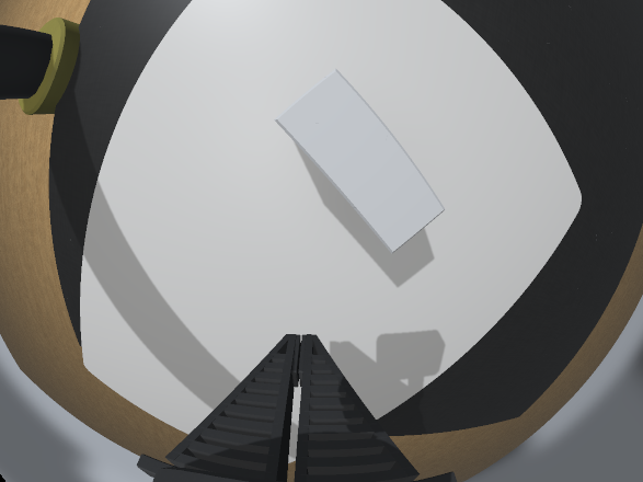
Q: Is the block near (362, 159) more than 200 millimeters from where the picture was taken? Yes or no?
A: no
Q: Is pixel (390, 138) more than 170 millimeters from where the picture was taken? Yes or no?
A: no
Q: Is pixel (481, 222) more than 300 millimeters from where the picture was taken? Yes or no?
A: no
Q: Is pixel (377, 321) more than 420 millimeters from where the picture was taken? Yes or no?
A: no
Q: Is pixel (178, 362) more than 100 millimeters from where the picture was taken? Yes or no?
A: yes
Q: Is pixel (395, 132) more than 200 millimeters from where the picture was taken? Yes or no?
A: no
